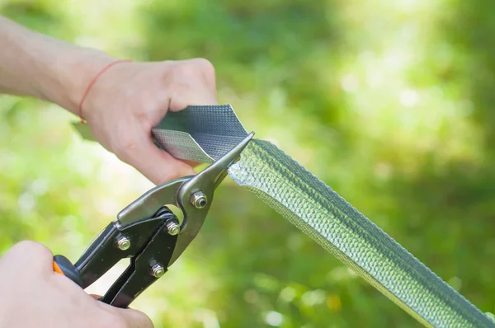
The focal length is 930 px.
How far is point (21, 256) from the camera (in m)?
0.584
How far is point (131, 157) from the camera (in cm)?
74.1
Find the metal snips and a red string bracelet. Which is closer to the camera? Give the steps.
Metal snips: at (149, 233), depth ≈ 61.9 cm
Red string bracelet: at (94, 82), depth ≈ 77.4 cm
Compare the depths: 61.9 < 77.4
Closer: metal snips
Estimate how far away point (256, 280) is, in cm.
99.7
